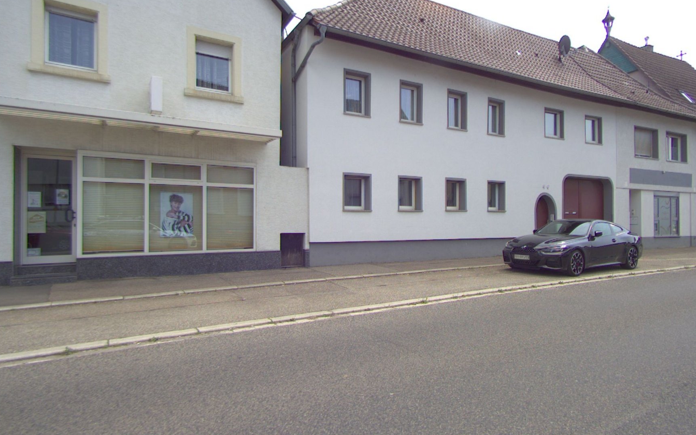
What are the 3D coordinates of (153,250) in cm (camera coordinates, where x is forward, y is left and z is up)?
(858, 425, -69)

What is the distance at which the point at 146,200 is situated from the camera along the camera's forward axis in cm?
859

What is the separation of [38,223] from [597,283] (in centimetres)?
1196

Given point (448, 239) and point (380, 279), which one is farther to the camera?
point (448, 239)

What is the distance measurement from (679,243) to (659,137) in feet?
16.0

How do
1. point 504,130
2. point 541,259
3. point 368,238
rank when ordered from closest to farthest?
1. point 541,259
2. point 368,238
3. point 504,130

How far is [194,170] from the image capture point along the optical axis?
30.4 ft

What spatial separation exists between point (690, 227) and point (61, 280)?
1024 inches

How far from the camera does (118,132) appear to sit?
8246 millimetres

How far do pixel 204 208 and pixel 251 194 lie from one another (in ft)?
3.75

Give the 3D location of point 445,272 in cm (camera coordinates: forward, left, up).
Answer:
(987, -241, -131)

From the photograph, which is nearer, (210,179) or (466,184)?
(210,179)

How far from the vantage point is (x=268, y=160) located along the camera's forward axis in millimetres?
9968

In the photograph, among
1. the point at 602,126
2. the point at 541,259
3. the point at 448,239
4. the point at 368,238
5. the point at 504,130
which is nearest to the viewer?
the point at 541,259

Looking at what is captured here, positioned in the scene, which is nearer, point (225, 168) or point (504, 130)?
point (225, 168)

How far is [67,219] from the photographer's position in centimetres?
809

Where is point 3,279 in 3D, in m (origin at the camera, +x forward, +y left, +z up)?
(7.24, 6.42, -1.11)

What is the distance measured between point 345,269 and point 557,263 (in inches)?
208

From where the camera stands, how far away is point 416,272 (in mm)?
10016

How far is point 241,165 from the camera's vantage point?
9.75m

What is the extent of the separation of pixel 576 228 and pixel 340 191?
7688mm

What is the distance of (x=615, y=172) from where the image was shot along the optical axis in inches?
684

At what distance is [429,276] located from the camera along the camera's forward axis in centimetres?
931
